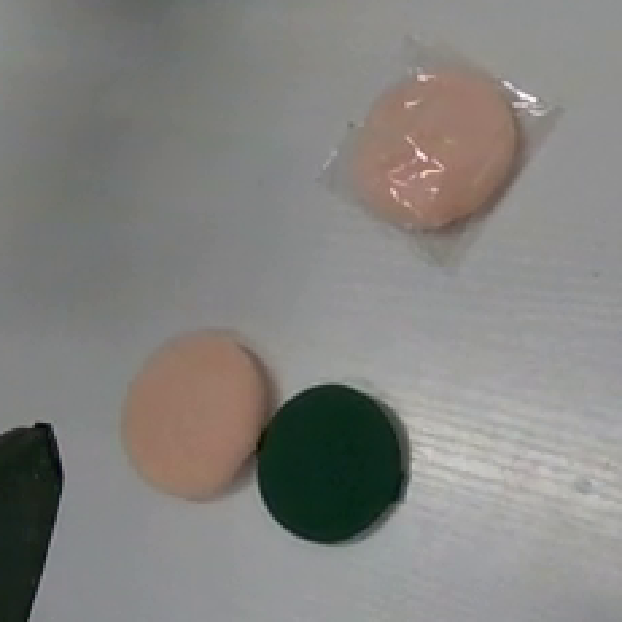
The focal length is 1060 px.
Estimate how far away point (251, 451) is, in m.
0.37
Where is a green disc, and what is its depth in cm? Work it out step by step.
Position in the image: (329, 467)
Edge pixels: (332, 386), (332, 542)
Size in pixels = 542 - 386 = 156 px
Real size ≈ 5.2 cm
Distance from the camera = focal length * real size / size in pixels = 1060 * 5.2 / 156 = 35.3 cm
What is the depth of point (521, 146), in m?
0.36
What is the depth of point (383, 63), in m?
0.39
